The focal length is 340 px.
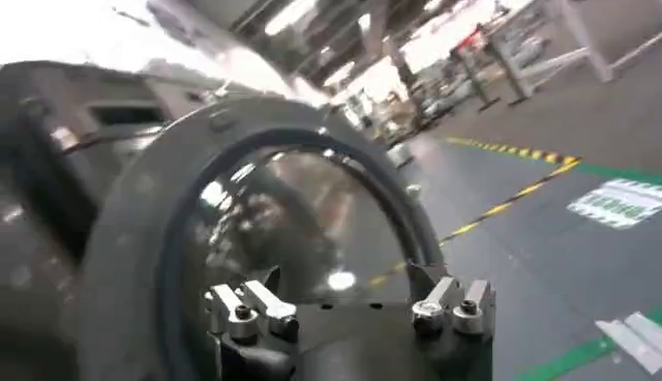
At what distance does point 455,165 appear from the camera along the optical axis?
3.36m

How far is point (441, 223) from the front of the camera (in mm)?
2167
